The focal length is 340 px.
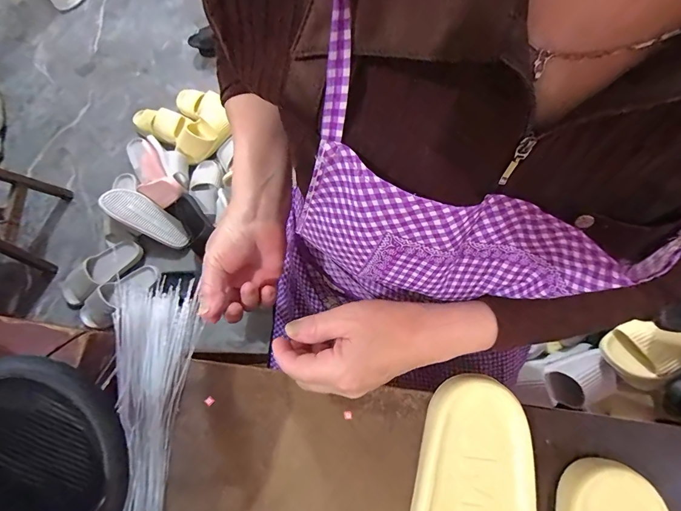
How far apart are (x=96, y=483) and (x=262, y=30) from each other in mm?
253

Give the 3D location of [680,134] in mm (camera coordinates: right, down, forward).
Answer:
(152, -54, 152)

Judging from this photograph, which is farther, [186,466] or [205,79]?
[205,79]

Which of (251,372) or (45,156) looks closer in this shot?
(251,372)

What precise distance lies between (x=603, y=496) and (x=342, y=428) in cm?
20.2

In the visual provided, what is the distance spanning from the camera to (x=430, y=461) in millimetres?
265

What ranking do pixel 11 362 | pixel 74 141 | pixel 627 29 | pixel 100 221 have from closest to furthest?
1. pixel 627 29
2. pixel 11 362
3. pixel 100 221
4. pixel 74 141

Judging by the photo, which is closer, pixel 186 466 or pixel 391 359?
pixel 391 359

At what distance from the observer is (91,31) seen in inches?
57.38

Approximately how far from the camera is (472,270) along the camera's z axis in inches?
9.52

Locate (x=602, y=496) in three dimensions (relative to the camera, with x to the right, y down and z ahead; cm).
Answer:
(19.7, 18.2, 25.5)

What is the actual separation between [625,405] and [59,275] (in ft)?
5.264

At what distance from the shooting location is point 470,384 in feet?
0.908

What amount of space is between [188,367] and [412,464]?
21.0 cm

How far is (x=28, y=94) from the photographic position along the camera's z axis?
1342 mm

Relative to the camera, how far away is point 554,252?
0.212 m

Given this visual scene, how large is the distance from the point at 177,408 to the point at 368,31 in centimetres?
31.1

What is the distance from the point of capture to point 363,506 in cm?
27.4

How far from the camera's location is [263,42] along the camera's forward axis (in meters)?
0.178

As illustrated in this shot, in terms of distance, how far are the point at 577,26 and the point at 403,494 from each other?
12.63 inches

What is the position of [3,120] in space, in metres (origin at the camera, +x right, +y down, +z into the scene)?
(-1.229, -0.493, 1.232)

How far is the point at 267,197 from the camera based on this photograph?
1.067 feet

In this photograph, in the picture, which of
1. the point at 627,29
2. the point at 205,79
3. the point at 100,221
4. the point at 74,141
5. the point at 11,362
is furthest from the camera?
the point at 205,79
